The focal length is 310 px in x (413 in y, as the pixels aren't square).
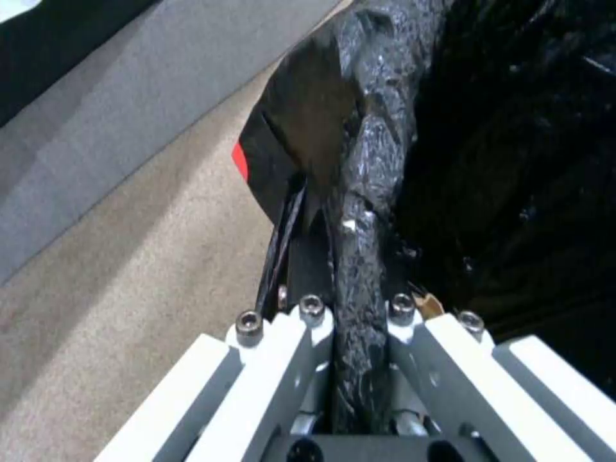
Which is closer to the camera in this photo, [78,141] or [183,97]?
[78,141]

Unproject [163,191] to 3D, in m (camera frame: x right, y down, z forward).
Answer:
(-0.234, -0.047, 0.509)

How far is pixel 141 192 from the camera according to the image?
19.84 inches

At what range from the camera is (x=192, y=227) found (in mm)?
486

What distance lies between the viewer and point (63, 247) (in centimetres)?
45.6

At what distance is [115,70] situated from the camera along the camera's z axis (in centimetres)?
40.8

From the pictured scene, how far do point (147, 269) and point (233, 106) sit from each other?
0.279m

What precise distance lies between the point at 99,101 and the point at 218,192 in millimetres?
186

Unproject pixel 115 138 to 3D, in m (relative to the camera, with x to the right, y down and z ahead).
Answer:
(-0.282, -0.101, 0.457)

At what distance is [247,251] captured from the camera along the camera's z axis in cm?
47.6

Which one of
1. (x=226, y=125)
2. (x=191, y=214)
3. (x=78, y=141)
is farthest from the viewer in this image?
(x=226, y=125)

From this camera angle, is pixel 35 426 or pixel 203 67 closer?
pixel 35 426

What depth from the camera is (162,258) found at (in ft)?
1.512

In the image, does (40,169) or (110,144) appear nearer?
(40,169)

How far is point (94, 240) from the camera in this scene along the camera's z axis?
0.464m

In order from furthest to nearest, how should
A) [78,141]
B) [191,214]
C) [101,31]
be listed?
[191,214]
[78,141]
[101,31]

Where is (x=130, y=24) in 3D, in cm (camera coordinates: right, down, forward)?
(-22.5, -19.7, 39.5)

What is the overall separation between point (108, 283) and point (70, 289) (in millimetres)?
49

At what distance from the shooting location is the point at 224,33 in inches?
20.62

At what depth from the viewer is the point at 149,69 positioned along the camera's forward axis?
449 mm

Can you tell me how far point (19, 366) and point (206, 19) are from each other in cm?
43.7

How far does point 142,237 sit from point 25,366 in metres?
0.179

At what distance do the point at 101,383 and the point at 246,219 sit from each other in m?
0.251
